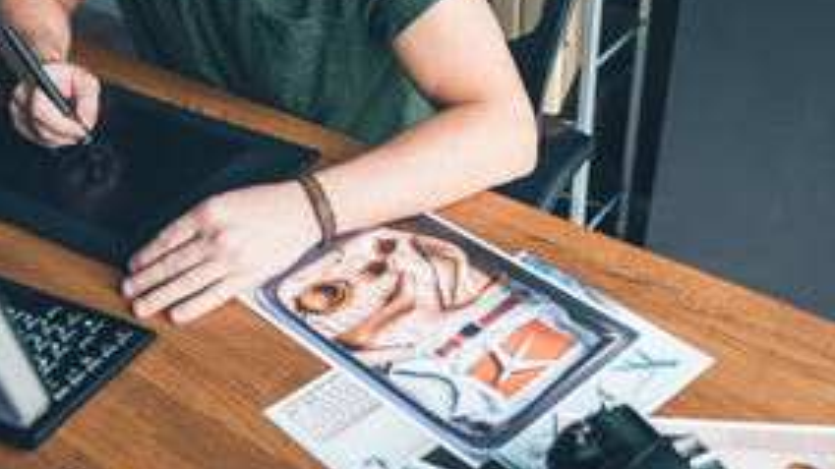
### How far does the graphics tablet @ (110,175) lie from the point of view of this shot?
82.7 centimetres

